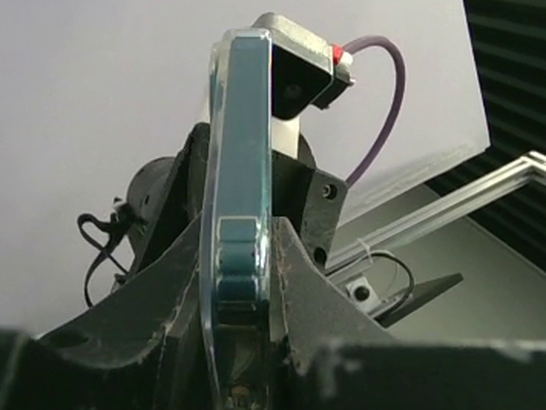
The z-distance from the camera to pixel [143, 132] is 84.5 centimeters.
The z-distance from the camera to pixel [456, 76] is 101.4 centimeters.
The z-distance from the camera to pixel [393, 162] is 103.5 centimeters.
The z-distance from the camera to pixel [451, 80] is 101.3 centimeters.
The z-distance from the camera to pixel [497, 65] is 321.7 centimeters.
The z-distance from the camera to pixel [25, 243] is 84.0 centimeters.
